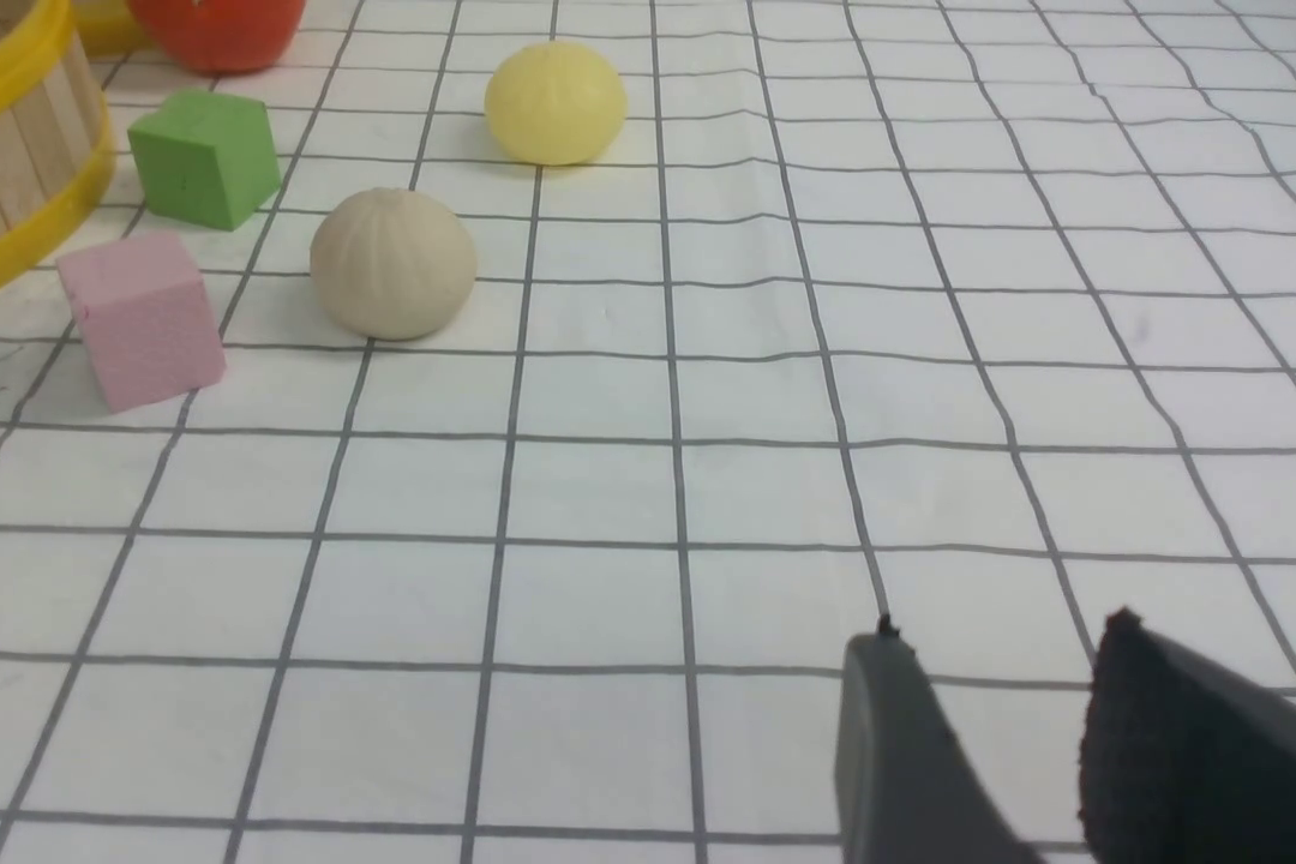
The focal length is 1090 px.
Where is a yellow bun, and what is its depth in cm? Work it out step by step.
Location: (553, 88)
Edge pixels: (485, 103), (627, 103)
Span in pixels = 627 - 485 = 142 px
Real span ~ 5.4 cm
Depth = focal length * real span / span in pixels = 1090 * 5.4 / 142 = 41.5 cm
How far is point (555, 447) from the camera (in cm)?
31.4
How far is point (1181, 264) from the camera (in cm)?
38.4
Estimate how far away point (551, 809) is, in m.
0.233
